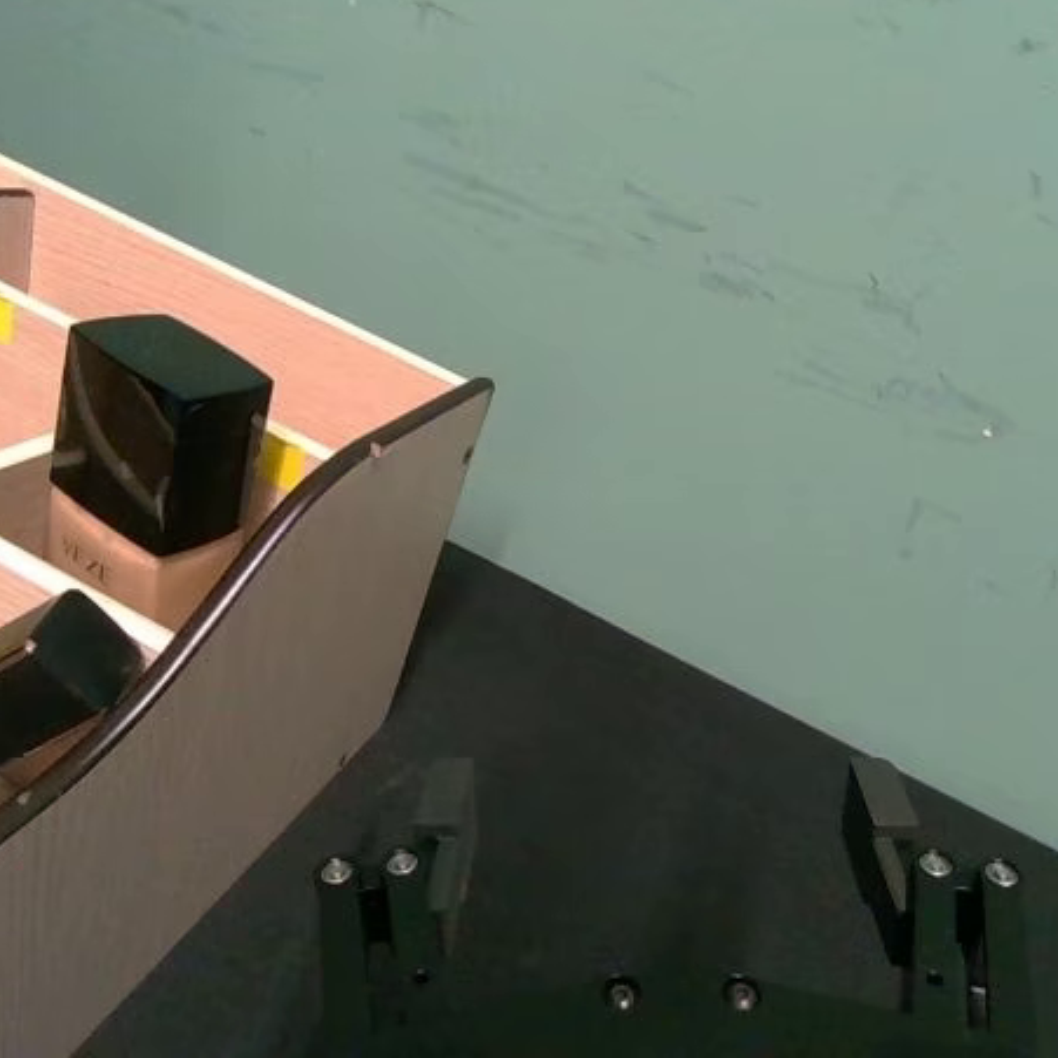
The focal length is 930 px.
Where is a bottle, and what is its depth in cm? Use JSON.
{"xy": [163, 411], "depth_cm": 18.8}
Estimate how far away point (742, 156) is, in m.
0.36
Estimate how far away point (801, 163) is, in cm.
35.5
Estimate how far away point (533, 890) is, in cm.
29.4
